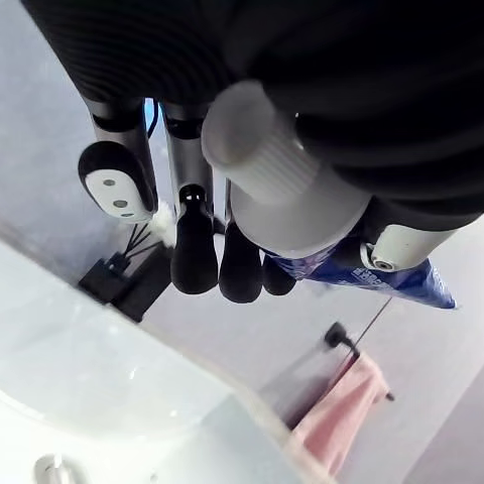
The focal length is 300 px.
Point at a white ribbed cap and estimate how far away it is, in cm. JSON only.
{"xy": [250, 143], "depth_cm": 6.1}
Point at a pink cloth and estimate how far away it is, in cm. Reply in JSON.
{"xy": [344, 402], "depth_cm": 70.0}
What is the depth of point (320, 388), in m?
0.663
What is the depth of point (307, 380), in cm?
63.6
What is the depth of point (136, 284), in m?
0.363
